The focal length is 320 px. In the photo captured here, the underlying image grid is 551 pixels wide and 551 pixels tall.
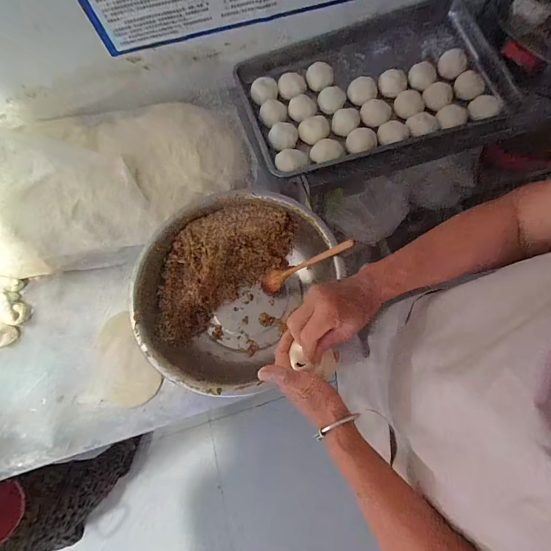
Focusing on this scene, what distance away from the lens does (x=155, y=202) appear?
70.4 cm

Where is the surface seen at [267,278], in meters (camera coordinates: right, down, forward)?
(-0.012, 0.006, 0.674)

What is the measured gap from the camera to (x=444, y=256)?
0.378 m

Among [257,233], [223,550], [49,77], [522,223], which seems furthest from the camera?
[223,550]

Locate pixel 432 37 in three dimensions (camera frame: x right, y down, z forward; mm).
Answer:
(425, -641, 811)

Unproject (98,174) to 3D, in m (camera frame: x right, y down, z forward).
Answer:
(-0.348, -0.202, 0.675)

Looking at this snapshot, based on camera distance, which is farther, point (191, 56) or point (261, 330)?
point (191, 56)

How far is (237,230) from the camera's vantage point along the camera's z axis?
0.647 metres

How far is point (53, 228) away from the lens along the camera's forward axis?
0.685 metres

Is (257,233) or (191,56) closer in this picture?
(257,233)

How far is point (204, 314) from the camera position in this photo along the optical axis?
683 mm

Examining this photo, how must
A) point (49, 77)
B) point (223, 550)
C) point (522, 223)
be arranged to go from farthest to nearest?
point (223, 550), point (49, 77), point (522, 223)

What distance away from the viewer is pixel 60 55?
75.3 centimetres

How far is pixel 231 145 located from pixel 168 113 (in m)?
0.175

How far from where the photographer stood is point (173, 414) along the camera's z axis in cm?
64.8

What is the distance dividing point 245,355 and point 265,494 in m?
1.064

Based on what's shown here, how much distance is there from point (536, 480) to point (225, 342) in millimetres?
559

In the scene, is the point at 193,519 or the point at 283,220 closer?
the point at 283,220

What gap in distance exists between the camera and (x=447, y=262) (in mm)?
378

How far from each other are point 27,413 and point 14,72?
2.387 ft

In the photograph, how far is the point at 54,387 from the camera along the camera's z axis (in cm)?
68.6

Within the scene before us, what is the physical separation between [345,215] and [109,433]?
773 mm

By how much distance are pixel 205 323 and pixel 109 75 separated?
2.119ft
